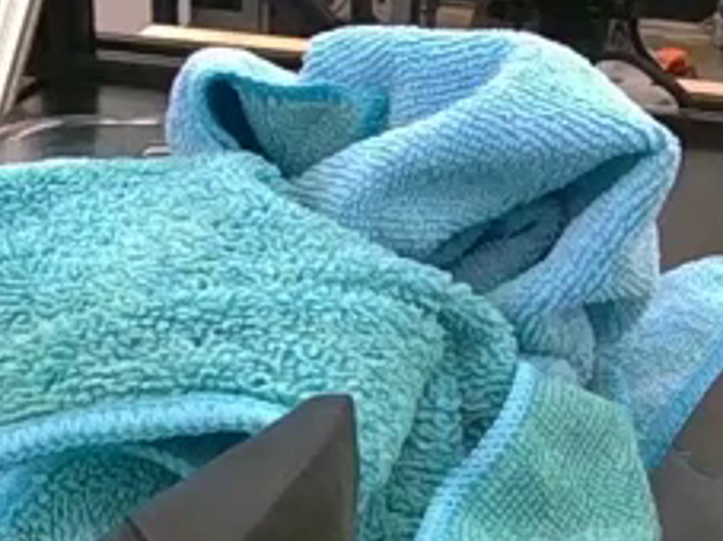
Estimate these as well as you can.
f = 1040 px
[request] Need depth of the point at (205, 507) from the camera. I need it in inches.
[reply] 3.1 in
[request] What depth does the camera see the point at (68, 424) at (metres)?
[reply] 0.190 m
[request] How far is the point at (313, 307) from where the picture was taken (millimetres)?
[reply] 190 mm
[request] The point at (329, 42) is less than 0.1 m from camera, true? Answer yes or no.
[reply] No
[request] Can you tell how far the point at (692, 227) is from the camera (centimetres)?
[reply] 58.0 cm
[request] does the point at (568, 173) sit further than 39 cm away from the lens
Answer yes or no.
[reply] No
